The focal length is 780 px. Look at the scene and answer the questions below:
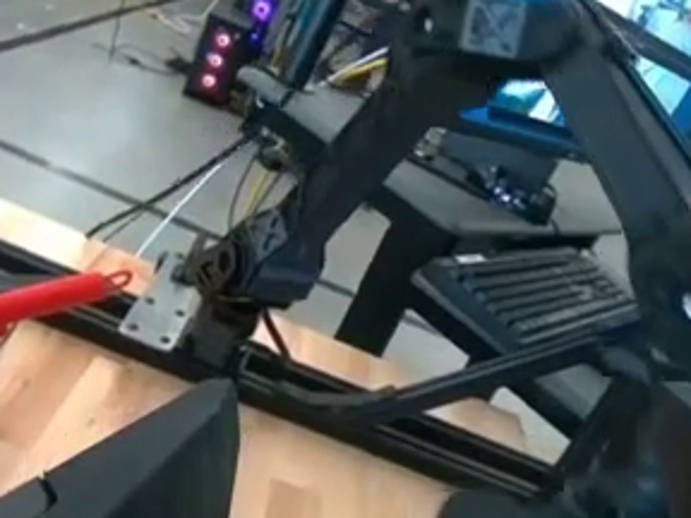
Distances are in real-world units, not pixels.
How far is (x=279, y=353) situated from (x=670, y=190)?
0.449 meters

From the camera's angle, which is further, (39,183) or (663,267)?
(39,183)

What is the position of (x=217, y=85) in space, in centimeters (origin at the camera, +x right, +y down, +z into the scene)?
(-71.0, -96.8, 439.1)

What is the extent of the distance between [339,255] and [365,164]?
2739 millimetres

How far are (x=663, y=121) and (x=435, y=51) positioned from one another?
0.154 m

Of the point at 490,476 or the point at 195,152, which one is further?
the point at 195,152

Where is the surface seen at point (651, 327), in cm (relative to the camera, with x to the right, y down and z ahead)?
(15.0, 3.4, 37.4)

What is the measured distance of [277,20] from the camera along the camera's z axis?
4.581 metres

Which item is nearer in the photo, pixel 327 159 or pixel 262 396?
pixel 327 159

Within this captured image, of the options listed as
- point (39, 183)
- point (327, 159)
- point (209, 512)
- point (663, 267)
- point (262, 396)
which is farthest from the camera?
point (39, 183)

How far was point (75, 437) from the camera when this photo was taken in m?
0.585

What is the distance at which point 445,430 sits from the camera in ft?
2.519

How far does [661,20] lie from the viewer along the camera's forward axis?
3.572 ft

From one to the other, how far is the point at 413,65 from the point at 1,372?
1.288ft

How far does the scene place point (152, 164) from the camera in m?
3.362

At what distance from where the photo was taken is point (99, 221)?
2.747 meters

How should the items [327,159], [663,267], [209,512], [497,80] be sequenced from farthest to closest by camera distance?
1. [327,159]
2. [497,80]
3. [663,267]
4. [209,512]

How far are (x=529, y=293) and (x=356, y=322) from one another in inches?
9.52

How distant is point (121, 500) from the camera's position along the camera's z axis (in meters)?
0.071

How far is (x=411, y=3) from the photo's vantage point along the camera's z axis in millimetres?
511

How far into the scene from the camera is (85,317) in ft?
2.268

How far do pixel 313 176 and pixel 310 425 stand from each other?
0.793ft

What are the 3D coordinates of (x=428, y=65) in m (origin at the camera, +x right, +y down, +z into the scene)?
(0.055, -0.126, 0.509)
